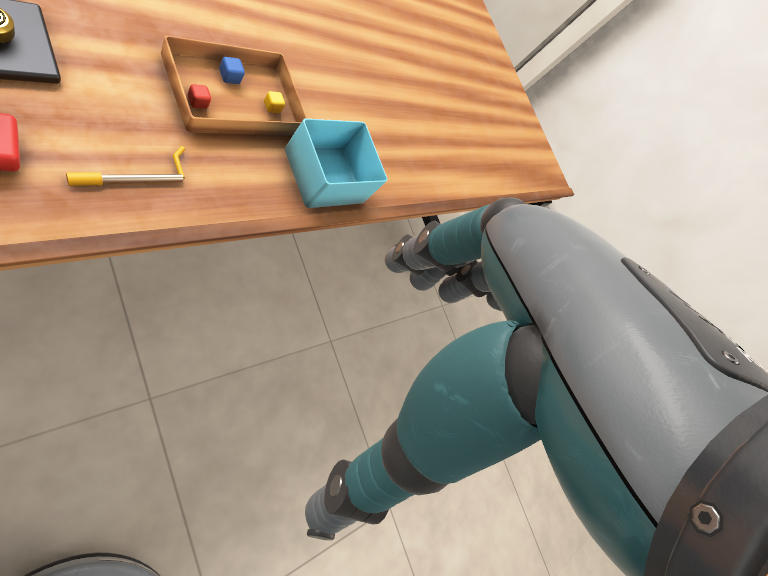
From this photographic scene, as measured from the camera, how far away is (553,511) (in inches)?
76.44

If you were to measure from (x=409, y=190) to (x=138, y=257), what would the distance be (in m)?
0.875

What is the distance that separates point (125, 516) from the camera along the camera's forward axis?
43.99 inches

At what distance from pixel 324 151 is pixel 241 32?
0.283m

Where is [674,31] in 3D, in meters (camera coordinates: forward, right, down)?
(2.133, 1.393, -1.230)

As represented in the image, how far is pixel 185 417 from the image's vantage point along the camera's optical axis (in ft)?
4.154

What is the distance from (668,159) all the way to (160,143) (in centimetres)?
240.5

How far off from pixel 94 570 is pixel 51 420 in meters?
0.400

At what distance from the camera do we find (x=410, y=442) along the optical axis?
4.48 inches

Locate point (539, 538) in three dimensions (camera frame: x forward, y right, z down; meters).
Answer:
(1.846, 0.646, 1.040)

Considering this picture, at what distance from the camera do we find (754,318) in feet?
6.920

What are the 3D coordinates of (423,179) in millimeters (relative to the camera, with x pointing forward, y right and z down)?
(1041, 92, -254)

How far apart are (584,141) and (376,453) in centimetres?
282.0

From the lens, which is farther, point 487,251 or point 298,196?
point 298,196

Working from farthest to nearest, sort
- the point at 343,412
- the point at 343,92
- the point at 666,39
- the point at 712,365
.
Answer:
the point at 666,39, the point at 343,412, the point at 343,92, the point at 712,365

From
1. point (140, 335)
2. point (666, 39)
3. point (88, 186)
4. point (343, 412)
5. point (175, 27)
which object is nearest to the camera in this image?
point (88, 186)

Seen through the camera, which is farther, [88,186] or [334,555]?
[334,555]

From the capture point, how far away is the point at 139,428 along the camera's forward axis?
1196 mm

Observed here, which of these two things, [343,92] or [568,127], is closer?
[343,92]

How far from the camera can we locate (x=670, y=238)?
7.584 feet

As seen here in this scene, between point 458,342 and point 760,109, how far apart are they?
2592mm

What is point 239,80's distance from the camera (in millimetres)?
815

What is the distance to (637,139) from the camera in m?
2.340
